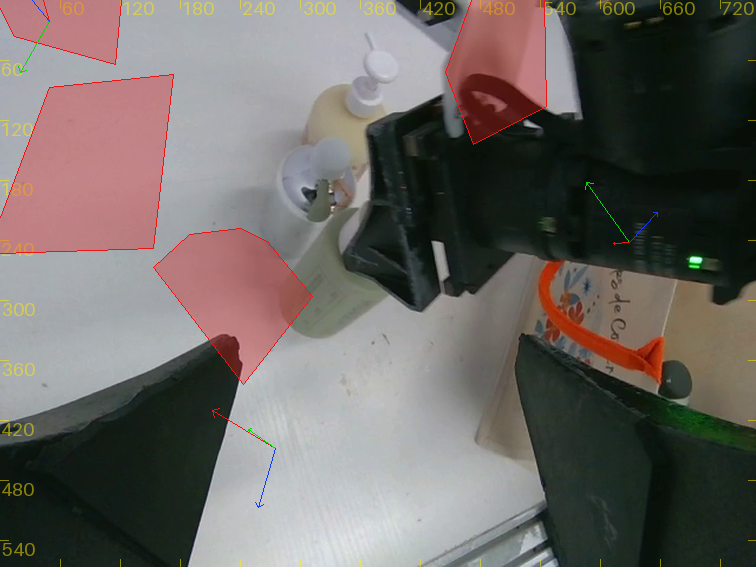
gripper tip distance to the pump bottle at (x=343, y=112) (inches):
13
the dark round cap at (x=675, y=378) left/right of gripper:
right
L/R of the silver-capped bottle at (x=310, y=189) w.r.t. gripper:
left
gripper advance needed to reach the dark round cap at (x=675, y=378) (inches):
5
